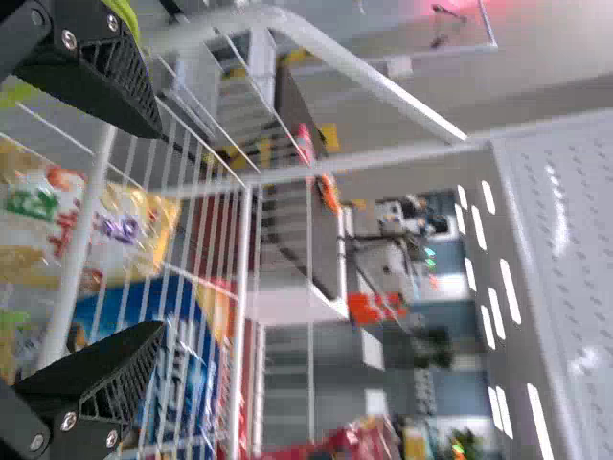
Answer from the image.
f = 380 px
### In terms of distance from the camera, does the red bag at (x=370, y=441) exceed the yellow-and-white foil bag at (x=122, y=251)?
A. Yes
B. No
B

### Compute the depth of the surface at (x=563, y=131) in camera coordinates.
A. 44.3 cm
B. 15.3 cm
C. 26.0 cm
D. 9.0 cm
A

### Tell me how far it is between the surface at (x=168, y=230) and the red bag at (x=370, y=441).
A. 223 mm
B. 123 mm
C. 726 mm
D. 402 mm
D

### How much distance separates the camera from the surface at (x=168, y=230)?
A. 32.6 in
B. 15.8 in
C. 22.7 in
C

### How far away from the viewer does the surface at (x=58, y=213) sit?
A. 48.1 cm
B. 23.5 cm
A

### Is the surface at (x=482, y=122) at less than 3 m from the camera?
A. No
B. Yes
B

